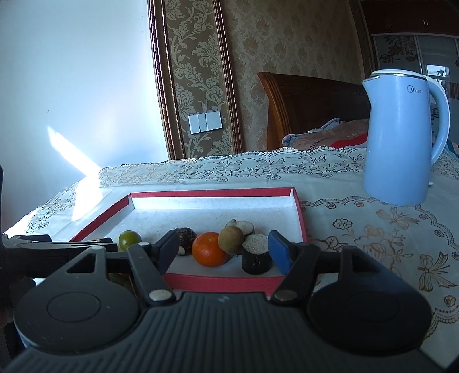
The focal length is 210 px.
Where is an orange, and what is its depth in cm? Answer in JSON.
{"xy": [206, 250], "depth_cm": 22.7}
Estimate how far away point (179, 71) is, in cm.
89.9
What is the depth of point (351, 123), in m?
1.40
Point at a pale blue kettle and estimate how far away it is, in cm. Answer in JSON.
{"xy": [402, 155], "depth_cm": 26.1}
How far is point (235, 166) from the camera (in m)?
0.58
